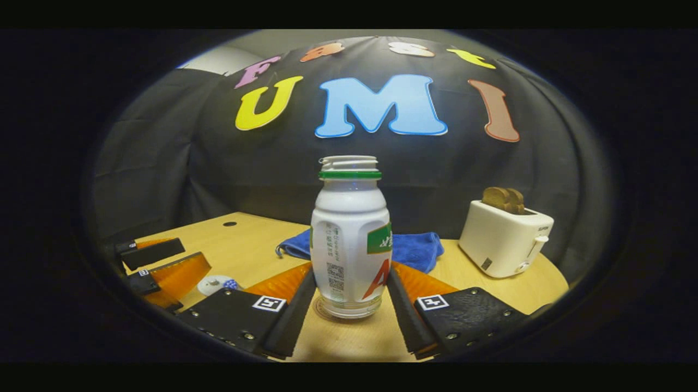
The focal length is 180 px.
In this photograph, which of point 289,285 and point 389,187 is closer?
point 289,285

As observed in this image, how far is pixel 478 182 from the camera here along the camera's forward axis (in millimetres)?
339

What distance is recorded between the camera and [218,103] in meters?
0.496

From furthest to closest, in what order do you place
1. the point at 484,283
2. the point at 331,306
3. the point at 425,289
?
the point at 484,283 → the point at 331,306 → the point at 425,289

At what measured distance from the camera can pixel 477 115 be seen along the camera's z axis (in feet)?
0.898

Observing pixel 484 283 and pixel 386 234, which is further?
pixel 484 283

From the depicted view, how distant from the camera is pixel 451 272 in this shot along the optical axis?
0.854 ft

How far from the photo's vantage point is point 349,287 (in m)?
0.111

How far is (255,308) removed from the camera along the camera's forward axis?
2.45 inches

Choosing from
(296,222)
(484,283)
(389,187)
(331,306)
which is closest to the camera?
(331,306)

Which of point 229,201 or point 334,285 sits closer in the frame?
point 334,285

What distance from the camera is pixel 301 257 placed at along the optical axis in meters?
0.343

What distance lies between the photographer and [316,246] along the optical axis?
0.112 meters

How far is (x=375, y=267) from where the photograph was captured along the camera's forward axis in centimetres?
11.0

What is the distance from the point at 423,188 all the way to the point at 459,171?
0.345ft

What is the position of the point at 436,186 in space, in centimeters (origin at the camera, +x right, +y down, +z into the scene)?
(21.9, -7.3, 39.1)

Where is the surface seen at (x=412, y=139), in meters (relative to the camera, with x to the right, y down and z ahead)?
(0.156, -0.197, 0.367)

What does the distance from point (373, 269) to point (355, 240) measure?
2.8cm

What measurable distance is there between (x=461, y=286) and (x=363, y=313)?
19.5 centimetres

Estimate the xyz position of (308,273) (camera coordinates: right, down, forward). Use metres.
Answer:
(-0.027, 0.050, 0.122)

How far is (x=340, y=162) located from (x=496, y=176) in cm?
43.3

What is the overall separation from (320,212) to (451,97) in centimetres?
44.4

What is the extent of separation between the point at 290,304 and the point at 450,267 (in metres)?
0.303
